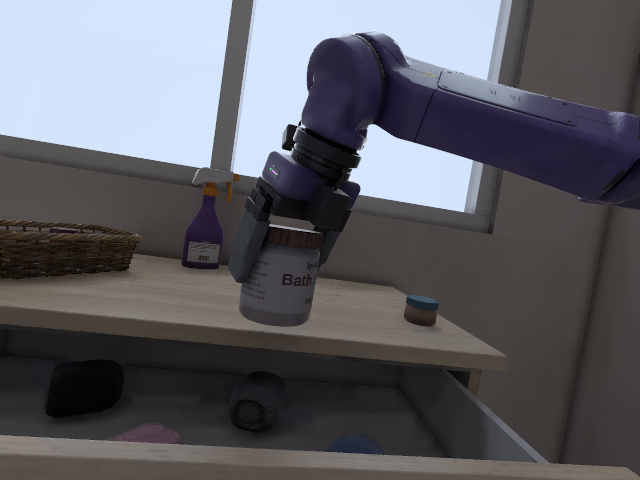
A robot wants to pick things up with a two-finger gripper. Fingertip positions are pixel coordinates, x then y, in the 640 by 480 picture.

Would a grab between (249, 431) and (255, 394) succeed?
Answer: No

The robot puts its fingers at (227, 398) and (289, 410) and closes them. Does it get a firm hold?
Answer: Yes

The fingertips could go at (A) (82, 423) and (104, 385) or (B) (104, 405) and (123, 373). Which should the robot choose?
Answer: B

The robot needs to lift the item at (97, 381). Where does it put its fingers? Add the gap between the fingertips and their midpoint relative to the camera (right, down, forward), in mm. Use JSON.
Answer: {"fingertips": [[39, 397], [123, 393]], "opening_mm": 90, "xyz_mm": [-303, 199, 430]}

